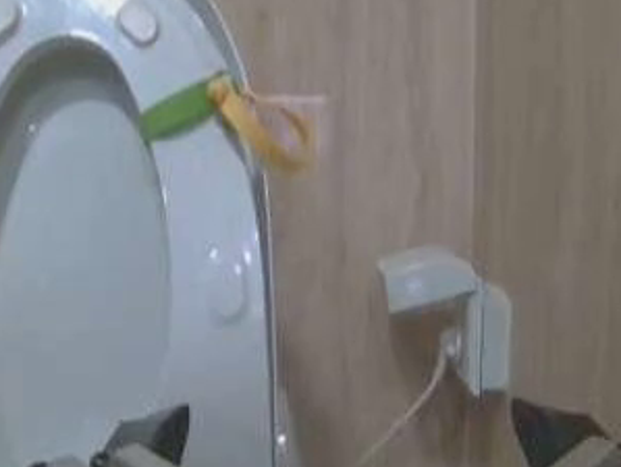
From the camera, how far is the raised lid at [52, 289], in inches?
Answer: Approximately 24.8 inches.
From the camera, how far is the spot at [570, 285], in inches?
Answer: Approximately 26.5 inches.
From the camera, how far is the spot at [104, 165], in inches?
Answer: Approximately 25.1 inches.
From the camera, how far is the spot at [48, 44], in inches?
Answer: Approximately 24.1 inches.
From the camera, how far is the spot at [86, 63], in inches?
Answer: Approximately 24.8 inches.
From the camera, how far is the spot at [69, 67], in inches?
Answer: Approximately 24.8 inches.
